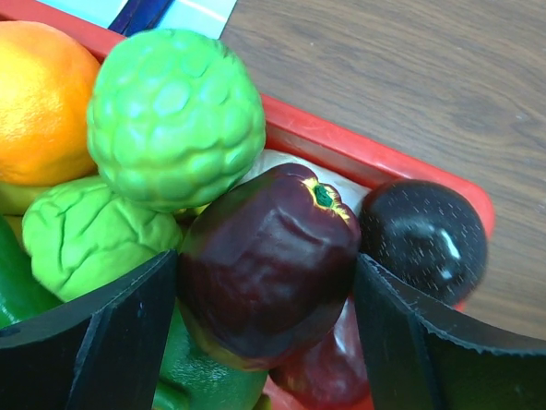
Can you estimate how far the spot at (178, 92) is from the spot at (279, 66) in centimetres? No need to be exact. Going straight from the spot at (279, 66) to the spot at (178, 92) covers 16 cm.
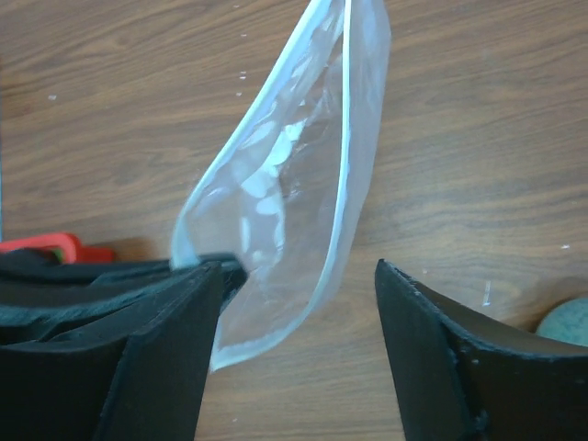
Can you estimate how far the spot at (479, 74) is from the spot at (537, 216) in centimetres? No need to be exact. Going straight from the spot at (537, 216) to the spot at (479, 74) covers 15 cm.
